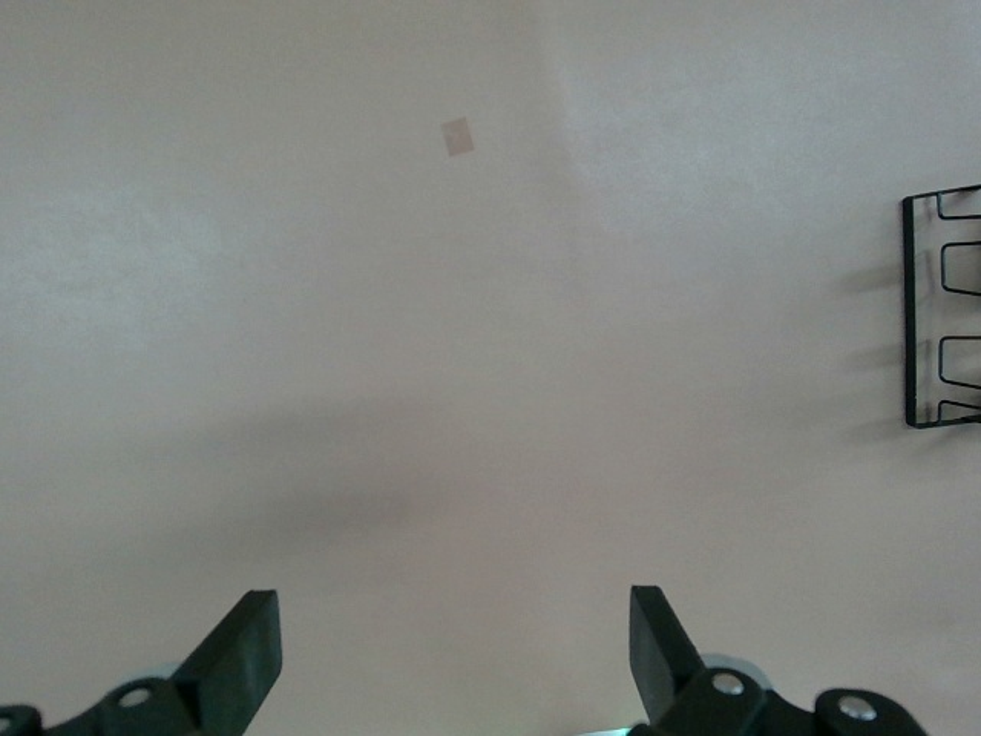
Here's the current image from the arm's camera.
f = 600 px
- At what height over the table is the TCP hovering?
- I'd estimate 41.8 cm.
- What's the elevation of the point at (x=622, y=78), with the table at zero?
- It's 0.0 cm up.
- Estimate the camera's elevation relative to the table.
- The camera is at 56.9 cm.
